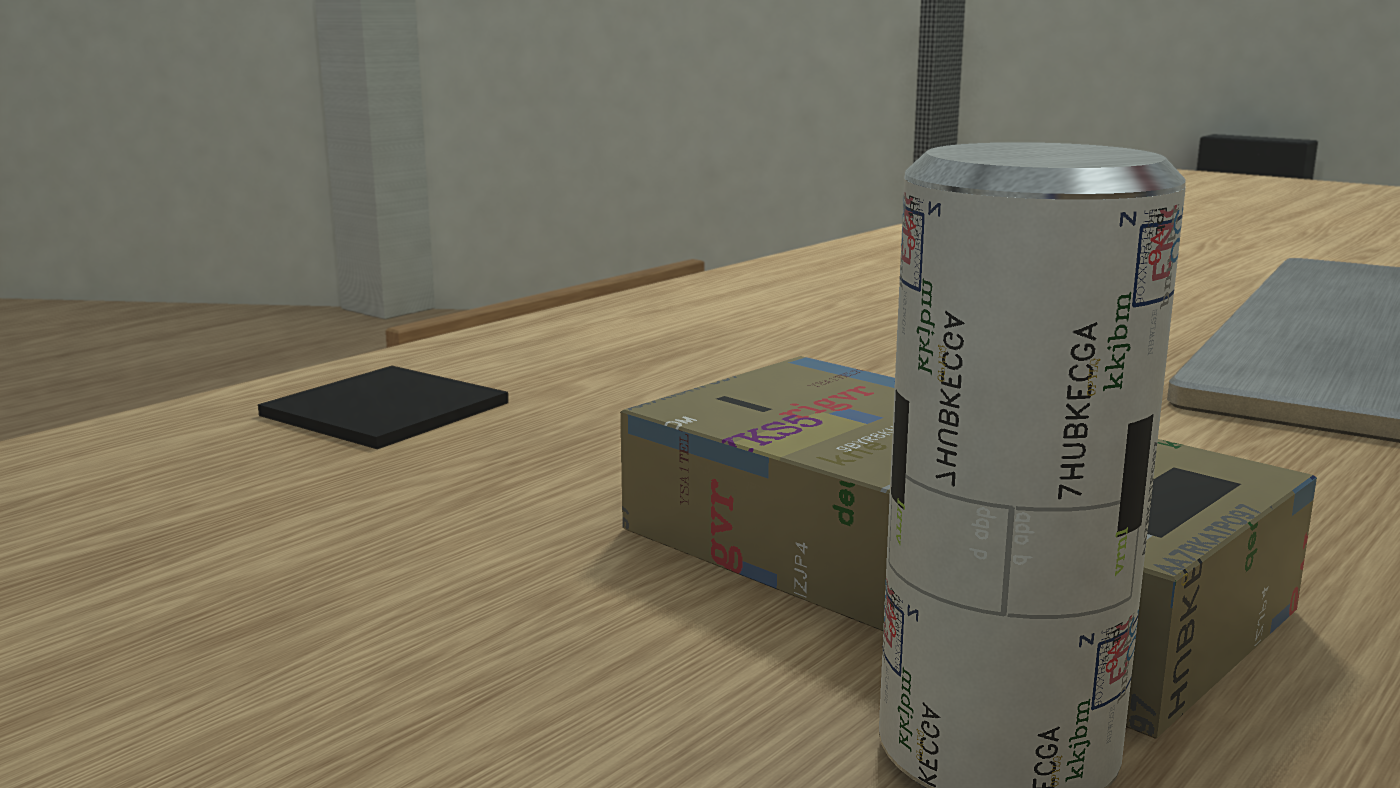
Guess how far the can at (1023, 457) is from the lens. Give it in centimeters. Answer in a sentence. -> In camera coordinates, the can at (1023, 457) has a depth of 23.7 cm.
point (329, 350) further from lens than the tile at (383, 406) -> yes
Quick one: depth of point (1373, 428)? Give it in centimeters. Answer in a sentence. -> In camera coordinates, point (1373, 428) has a depth of 49.2 cm.
